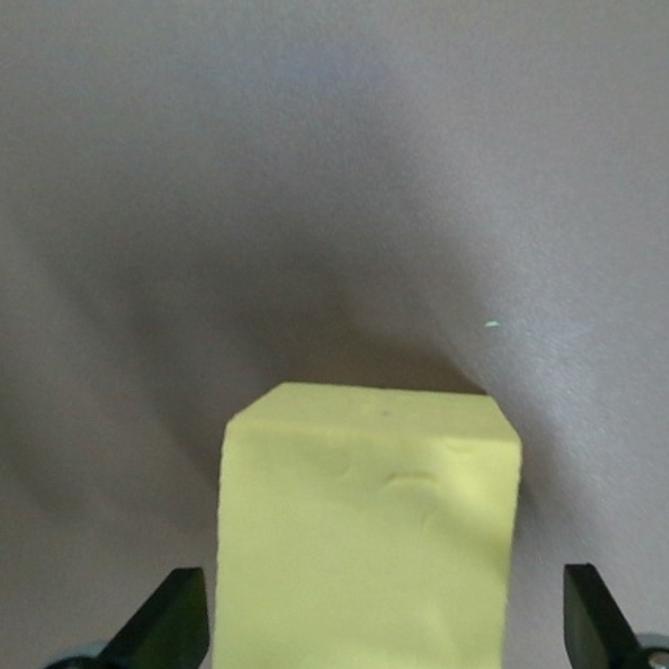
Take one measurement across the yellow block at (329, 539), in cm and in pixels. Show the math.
Real size: about 5.8 cm
Endpoints: (220, 533), (509, 551)
Apparent size = sqrt((509 - 220)^2 + (551 - 533)^2) = 290 px
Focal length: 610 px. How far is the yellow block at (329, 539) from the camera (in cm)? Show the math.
Depth = focal length * real size / apparent size = 610 * 5.8 / 290 = 12.2 cm
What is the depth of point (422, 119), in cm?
17.0
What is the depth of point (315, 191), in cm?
17.1
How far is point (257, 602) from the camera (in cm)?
12.1
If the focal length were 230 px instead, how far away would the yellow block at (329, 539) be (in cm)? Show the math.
Depth = focal length * real size / apparent size = 230 * 5.8 / 290 = 4.6 cm
